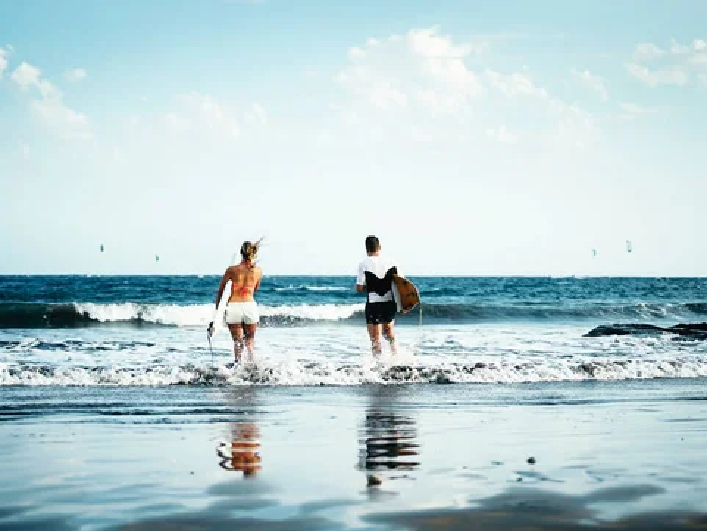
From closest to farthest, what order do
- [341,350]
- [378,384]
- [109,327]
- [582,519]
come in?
[582,519]
[378,384]
[341,350]
[109,327]

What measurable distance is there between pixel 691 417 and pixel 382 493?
13.1 ft

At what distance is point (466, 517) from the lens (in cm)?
315

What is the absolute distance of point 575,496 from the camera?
11.5ft

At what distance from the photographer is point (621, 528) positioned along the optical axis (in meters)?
2.96

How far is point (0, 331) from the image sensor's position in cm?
2054

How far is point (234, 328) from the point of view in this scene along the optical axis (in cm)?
1056

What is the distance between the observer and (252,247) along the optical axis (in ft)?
34.7

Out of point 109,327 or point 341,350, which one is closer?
point 341,350

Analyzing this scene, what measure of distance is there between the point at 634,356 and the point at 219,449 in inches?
405

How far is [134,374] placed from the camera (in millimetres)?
10144

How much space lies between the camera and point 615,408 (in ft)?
23.5

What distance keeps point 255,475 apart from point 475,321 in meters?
24.5

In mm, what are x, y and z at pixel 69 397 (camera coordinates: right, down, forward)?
(-3019, 1408, 8141)

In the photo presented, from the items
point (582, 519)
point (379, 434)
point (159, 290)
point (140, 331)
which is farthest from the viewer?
point (159, 290)

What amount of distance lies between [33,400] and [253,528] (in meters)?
5.69

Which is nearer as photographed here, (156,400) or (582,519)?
(582,519)

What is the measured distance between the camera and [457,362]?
11760mm

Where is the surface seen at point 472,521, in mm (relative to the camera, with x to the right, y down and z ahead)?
(475, 1021, 3092)

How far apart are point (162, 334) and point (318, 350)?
6.12 m

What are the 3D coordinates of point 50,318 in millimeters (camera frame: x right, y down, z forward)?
(-10252, 1794, 25887)

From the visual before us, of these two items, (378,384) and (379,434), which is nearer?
(379,434)

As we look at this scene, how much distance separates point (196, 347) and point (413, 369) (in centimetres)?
573
